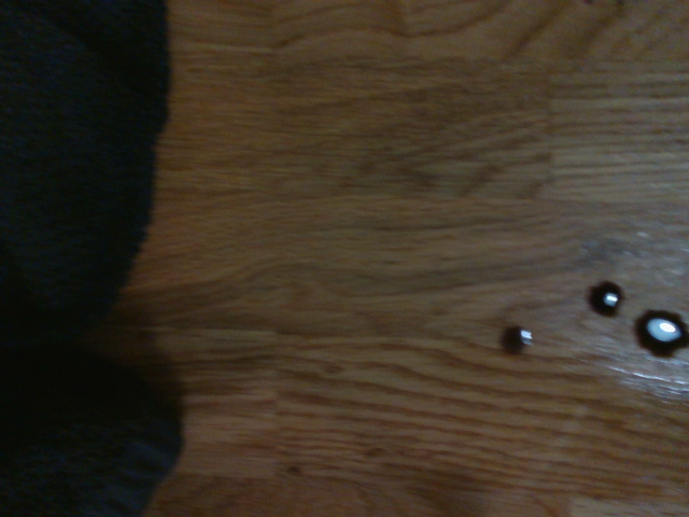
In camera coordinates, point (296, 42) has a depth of 0.24 m.
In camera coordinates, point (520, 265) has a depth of 0.23 m.
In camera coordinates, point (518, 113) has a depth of 0.23 m.
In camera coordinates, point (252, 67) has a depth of 0.24 m.
